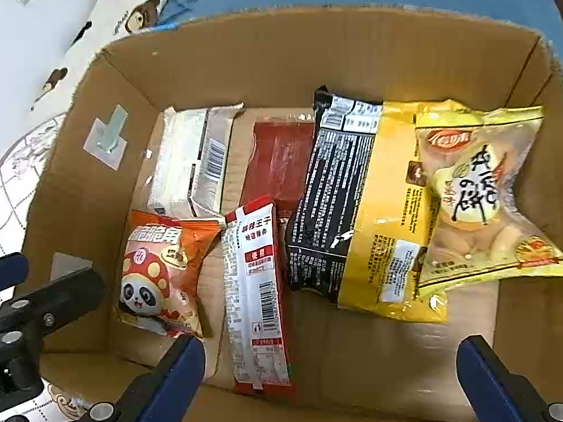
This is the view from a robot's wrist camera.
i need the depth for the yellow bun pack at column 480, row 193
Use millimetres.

197 mm.

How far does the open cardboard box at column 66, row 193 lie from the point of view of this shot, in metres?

0.233 m.

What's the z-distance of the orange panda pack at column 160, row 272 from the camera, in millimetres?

255 mm.

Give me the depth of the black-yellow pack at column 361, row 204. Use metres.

0.246 m.

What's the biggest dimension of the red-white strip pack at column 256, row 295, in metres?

0.146 m.

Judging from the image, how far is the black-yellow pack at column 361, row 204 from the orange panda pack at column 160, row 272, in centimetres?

16.2 cm.

